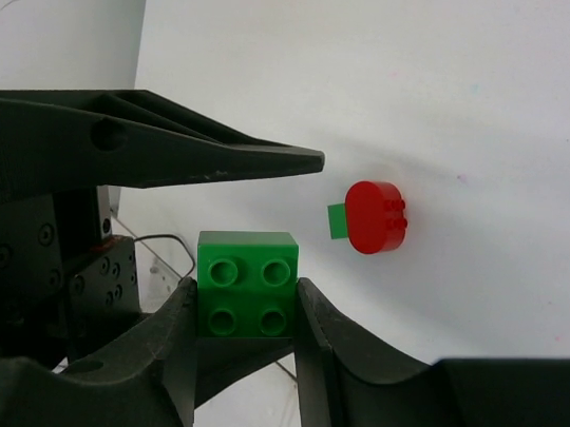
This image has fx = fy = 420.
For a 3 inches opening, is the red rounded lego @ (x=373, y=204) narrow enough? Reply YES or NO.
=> YES.
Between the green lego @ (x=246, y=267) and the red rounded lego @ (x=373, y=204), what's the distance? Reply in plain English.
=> Close to 9.5 inches.
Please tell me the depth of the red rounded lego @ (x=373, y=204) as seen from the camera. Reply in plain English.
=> It's roughly 13.6 inches from the lens.
